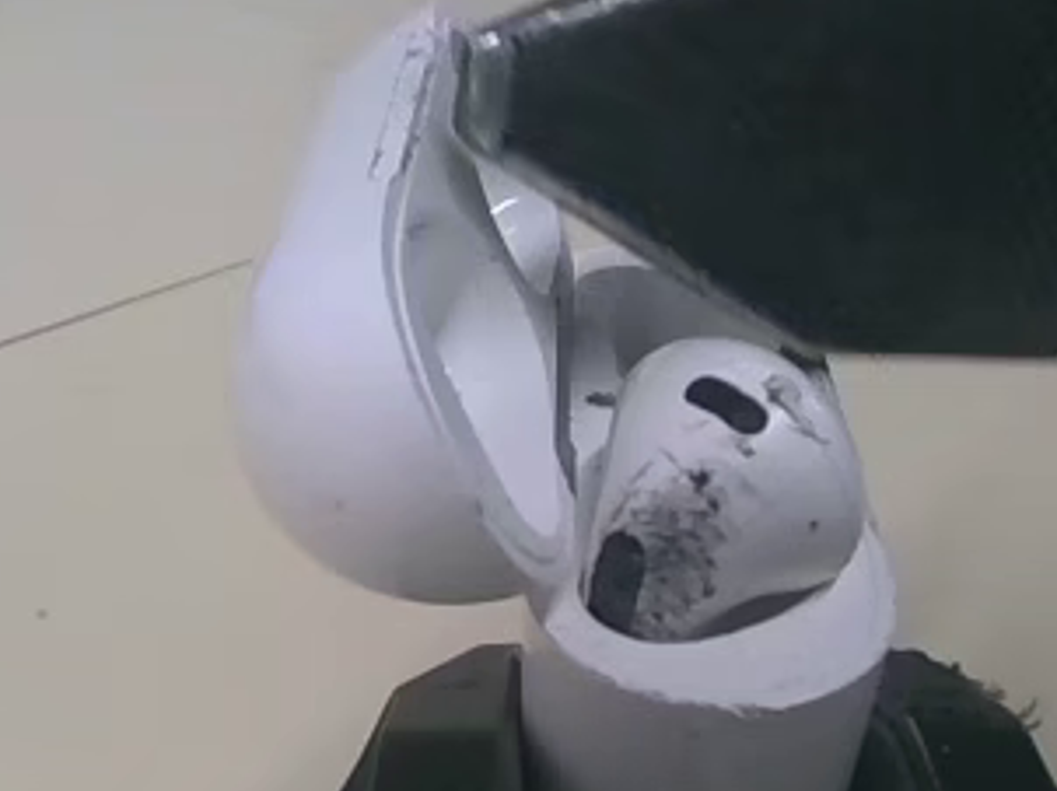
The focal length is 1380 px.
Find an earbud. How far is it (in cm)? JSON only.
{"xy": [726, 509], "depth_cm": 6.9}
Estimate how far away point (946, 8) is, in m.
0.07
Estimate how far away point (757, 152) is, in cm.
7.0
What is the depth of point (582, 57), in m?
0.07
